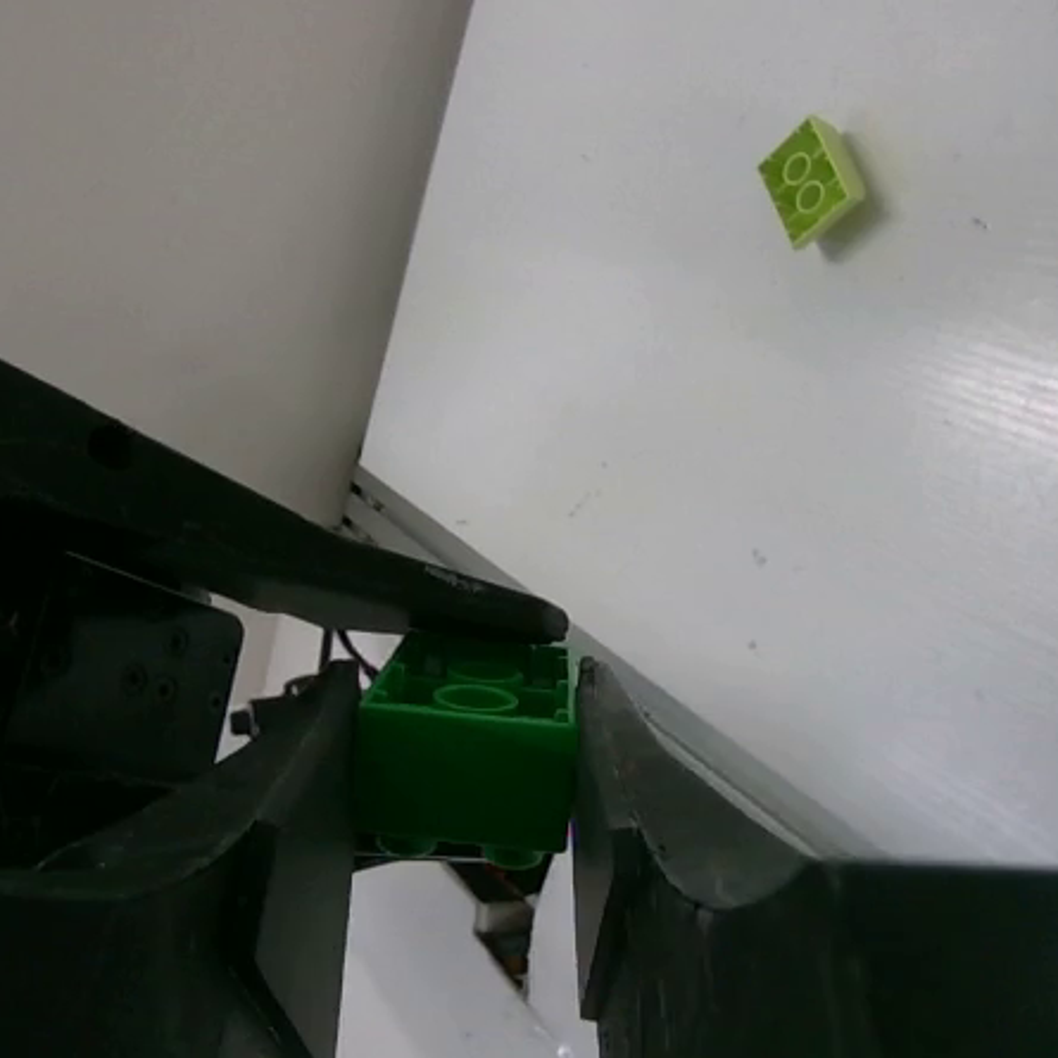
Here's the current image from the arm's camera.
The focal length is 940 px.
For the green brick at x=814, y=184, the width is 3.5cm.
